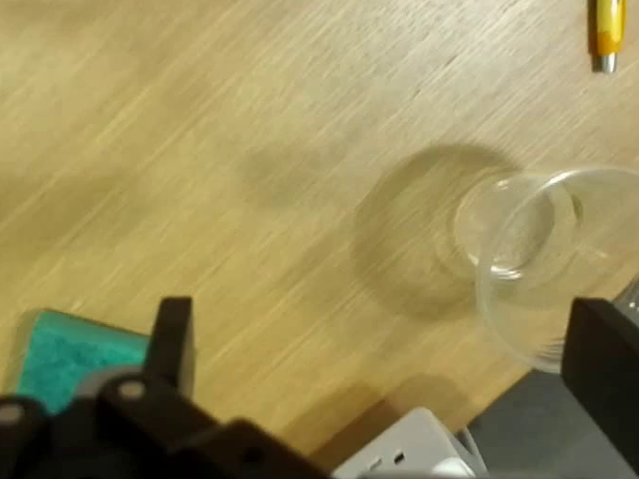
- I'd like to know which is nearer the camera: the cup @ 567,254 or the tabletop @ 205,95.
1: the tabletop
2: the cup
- 1: the tabletop
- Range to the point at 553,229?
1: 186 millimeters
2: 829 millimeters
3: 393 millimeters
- 3: 393 millimeters
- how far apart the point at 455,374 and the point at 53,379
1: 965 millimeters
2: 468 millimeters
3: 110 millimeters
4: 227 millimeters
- 4: 227 millimeters
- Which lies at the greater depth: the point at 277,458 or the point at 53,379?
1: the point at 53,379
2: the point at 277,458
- 1: the point at 53,379
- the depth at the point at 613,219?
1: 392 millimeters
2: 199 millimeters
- 1: 392 millimeters
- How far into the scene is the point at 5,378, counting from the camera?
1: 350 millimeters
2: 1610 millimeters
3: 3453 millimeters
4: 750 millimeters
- 1: 350 millimeters
